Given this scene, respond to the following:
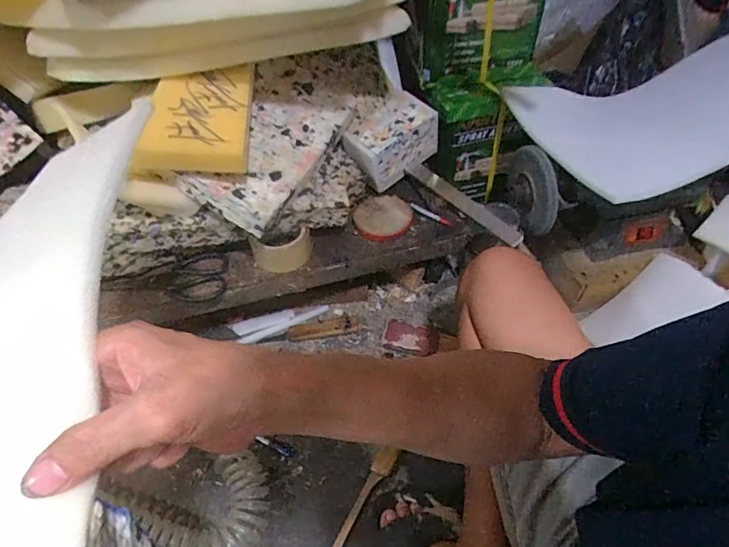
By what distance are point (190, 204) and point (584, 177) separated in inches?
36.57

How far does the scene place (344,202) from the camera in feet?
2.478

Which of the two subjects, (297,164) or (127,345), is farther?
(297,164)

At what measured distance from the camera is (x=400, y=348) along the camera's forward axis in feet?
2.853

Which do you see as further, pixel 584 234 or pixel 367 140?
pixel 584 234

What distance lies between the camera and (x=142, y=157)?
62.5 cm

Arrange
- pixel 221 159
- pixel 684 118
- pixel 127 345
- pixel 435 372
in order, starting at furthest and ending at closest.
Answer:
pixel 684 118 → pixel 221 159 → pixel 435 372 → pixel 127 345

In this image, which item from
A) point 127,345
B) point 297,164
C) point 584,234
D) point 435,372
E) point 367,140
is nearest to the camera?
point 127,345

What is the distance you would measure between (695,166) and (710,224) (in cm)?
37.0

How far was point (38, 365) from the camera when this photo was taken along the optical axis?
0.231m

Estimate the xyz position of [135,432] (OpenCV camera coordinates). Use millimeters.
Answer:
(-100, 70, 203)

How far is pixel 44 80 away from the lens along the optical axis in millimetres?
677

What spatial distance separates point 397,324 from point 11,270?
26.70 inches

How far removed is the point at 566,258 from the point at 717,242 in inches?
11.21

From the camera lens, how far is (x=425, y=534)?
62.7 centimetres

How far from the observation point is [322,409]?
0.266 meters

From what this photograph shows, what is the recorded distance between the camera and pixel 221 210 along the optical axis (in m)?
0.682

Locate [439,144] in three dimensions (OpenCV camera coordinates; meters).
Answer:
(0.153, -0.263, 0.943)

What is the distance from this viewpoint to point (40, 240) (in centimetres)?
26.7

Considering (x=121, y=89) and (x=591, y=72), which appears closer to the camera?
(x=121, y=89)

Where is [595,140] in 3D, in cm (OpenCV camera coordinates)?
(52.5, -30.3, 105.1)

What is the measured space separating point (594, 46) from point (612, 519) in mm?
1117

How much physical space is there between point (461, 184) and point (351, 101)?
35.2 centimetres
